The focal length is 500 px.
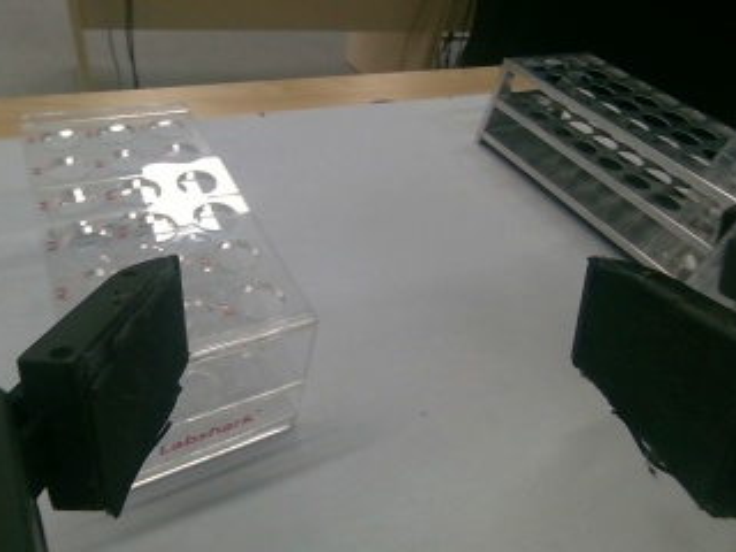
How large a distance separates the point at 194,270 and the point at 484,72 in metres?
0.558

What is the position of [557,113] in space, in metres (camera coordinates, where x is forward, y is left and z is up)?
(0.403, -0.148, 0.127)

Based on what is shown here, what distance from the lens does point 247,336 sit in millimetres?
159

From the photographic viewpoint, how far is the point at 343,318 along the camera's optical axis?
10.47 inches

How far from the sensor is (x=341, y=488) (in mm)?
201

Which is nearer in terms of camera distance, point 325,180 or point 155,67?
point 325,180

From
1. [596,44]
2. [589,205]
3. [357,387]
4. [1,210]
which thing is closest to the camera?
[357,387]

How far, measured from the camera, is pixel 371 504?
7.86 inches

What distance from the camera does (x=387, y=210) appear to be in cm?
34.5

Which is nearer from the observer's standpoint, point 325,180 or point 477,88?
point 325,180

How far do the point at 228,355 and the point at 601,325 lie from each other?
0.109m

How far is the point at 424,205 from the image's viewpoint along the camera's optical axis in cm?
35.9

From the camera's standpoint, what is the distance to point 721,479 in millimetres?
71

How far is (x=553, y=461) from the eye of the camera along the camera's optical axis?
233 millimetres

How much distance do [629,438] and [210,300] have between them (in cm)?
21.1

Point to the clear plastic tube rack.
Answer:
(189, 302)

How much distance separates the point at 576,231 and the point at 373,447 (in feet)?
0.785

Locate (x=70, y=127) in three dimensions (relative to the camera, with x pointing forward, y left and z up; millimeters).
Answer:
(219, 138, 69)
